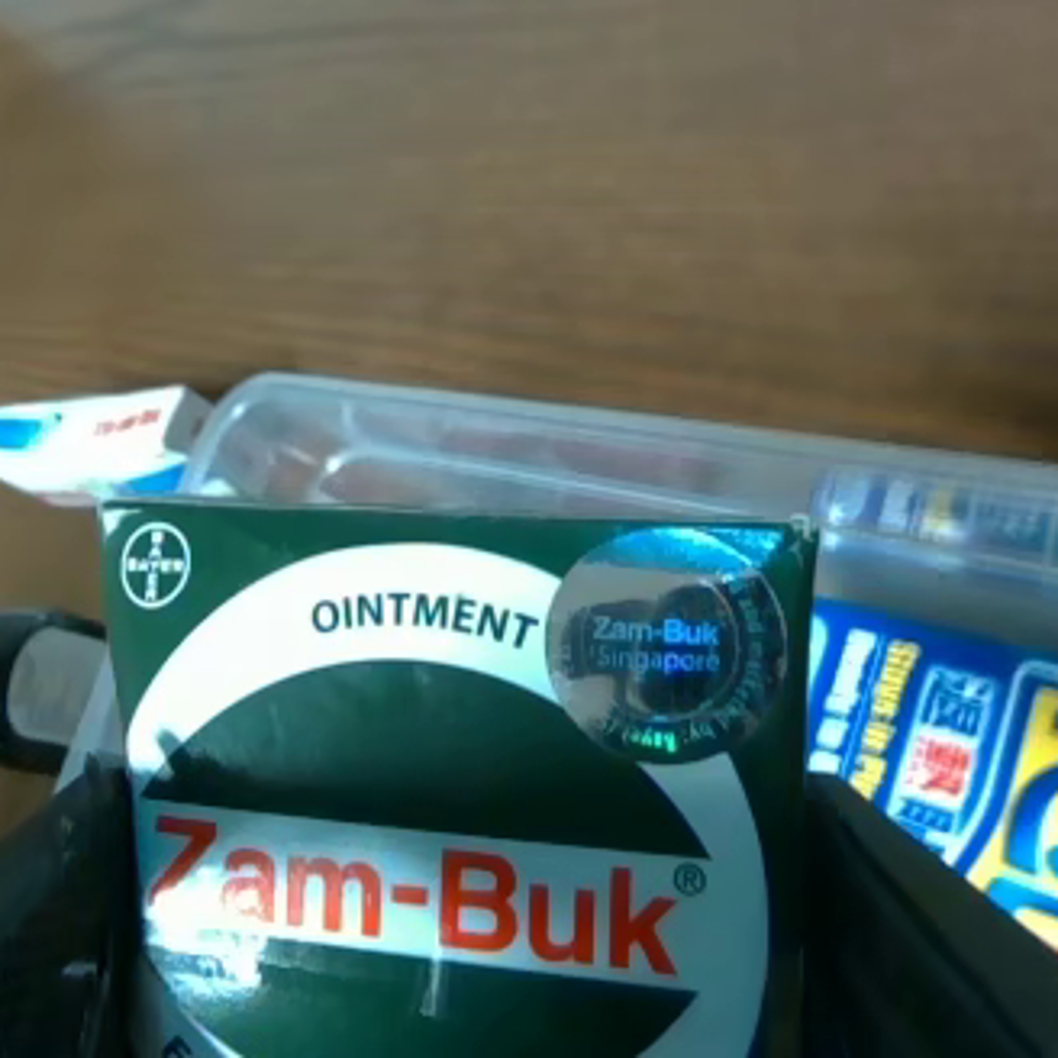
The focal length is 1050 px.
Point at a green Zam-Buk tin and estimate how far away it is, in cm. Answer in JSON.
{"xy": [462, 746], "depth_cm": 8.1}
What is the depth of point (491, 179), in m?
0.379
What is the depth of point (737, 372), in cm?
29.3
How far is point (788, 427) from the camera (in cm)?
27.8
